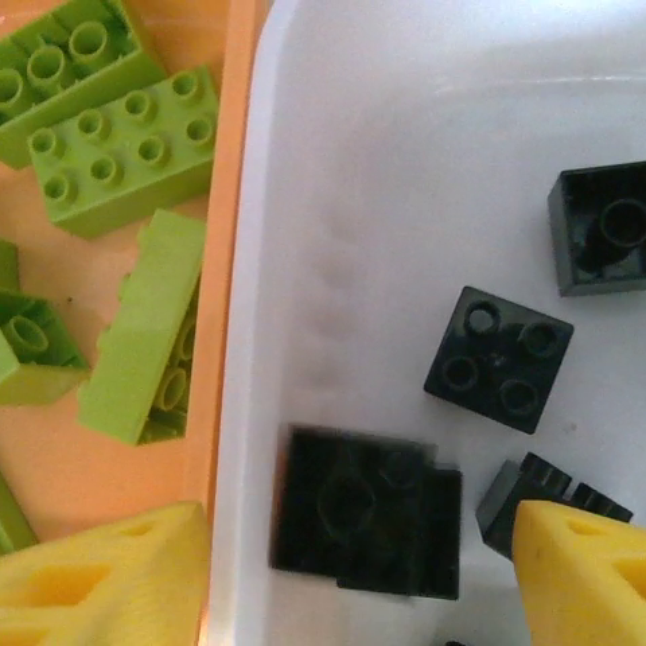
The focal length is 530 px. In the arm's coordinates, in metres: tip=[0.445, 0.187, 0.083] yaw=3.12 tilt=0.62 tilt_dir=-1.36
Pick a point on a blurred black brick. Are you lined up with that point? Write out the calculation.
Blurred black brick: pixel (365, 512)
Spot straight below the gripper: (390, 489)
Gap right in the image ≈ -0.007 m
Gap up in the image ≈ -0.006 m
Image right, in the arm's axes = (cos(yaw), sin(yaw)) = (cos(3.12), sin(3.12)) = (-1.000, 0.022)
Image up, in the arm's axes = (-sin(yaw), cos(yaw)) = (-0.022, -1.000)
Move = gap right * image right + gap up * image up = -0.007 * (-1.000, 0.022) + (-0.006) * (-0.022, -1.000) = (0.007, 0.006) m
Goal = tip + move = (0.445, 0.187) + (0.007, 0.006) = (0.452, 0.193) m
Length of the move = sqrt(0.007^2 + 0.006^2) = 0.009 m
Lined up (within 0.02 m)? 0.009 < 0.02, so yes
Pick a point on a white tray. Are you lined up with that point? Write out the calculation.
White tray: pixel (372, 162)
Spot straight below the gripper: (390, 489)
Gap right in the image ≈ -0.005 m
Gap up in the image ≈ 0.100 m
Image right, in the arm's axes = (cos(yaw), sin(yaw)) = (cos(3.12), sin(3.12)) = (-1.000, 0.022)
Image up, in the arm's axes = (-sin(yaw), cos(yaw)) = (-0.022, -1.000)
Move = gap right * image right + gap up * image up = -0.005 * (-1.000, 0.022) + 0.100 * (-0.022, -1.000) = (0.003, -0.100) m
Goal = tip + move = (0.445, 0.187) + (0.003, -0.100) = (0.448, 0.087) m
Length of the move = sqrt(0.003^2 + (-0.100)^2) = 0.100 m
Lined up (within 0.02 m)? 0.100 >= 0.02, so no
